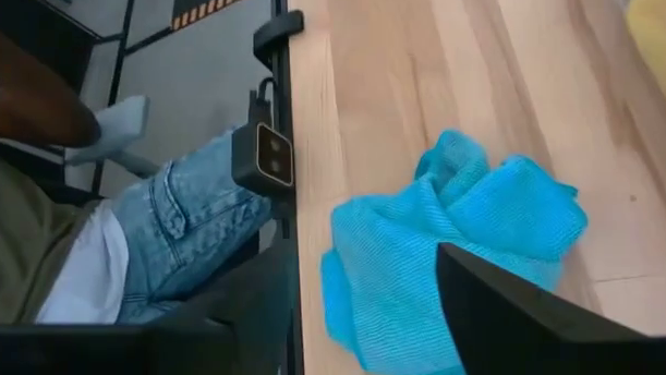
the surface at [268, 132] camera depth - 272 mm
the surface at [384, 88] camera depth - 284 mm
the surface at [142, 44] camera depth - 2121 mm
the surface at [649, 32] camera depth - 198 mm
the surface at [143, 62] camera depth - 2046 mm
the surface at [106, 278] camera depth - 538 mm
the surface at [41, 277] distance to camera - 501 mm
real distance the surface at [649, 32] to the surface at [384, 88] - 163 mm
